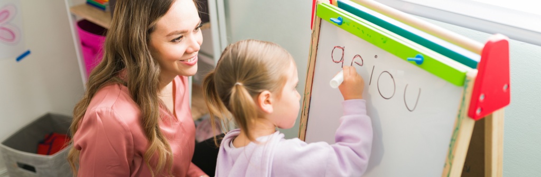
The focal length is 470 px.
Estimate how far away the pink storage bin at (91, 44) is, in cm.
192.3
